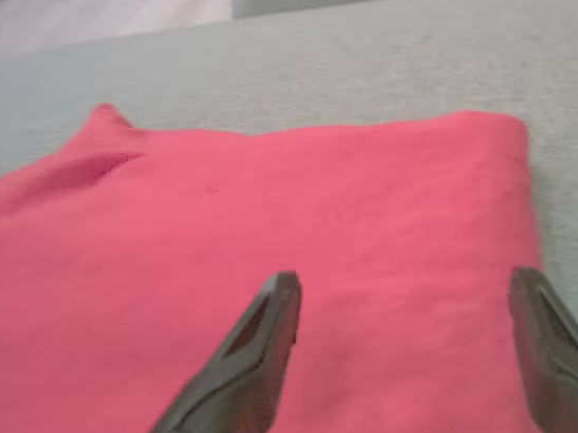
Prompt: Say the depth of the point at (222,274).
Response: It's roughly 14.7 cm from the lens.

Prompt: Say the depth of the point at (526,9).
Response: It's roughly 25.7 cm from the lens.

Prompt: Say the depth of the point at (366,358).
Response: It's roughly 11.6 cm from the lens.

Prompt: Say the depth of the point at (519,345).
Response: It's roughly 8.7 cm from the lens.

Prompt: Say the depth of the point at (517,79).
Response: It's roughly 21.2 cm from the lens.

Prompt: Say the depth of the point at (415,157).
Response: It's roughly 15.4 cm from the lens.

